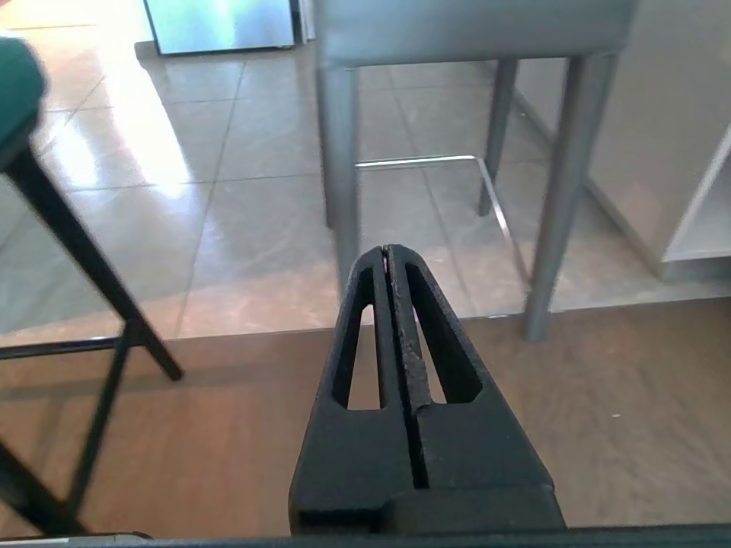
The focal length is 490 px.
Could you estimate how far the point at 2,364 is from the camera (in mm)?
935

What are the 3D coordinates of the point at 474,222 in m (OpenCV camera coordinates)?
(0.273, -0.130, 1.245)

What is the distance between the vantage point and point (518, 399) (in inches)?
34.00

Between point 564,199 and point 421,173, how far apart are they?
2.332ft

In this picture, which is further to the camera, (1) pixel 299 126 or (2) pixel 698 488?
(1) pixel 299 126

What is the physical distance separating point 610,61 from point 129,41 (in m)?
2.487

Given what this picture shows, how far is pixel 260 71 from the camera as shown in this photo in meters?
2.061

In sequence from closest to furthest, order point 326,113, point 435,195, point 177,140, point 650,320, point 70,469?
point 326,113, point 70,469, point 650,320, point 435,195, point 177,140

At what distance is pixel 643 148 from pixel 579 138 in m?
0.401

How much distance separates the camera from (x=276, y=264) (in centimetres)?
113.7

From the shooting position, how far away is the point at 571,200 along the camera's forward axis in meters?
0.751

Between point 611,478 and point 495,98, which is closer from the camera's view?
point 611,478

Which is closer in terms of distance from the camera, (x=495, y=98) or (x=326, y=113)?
(x=326, y=113)

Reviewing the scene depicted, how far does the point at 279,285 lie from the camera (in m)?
1.088

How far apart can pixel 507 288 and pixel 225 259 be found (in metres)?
0.647

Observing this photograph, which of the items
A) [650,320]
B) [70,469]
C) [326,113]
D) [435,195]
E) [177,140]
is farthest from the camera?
[177,140]

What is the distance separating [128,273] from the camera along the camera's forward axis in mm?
1120

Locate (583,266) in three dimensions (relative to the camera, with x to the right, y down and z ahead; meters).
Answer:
(0.487, -0.018, 1.107)

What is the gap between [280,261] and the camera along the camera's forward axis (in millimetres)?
1146

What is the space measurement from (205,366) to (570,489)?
2.156 feet

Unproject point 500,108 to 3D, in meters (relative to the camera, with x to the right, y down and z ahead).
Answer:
(0.294, -0.360, 1.074)

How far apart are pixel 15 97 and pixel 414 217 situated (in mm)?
935

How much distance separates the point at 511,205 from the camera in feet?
4.270
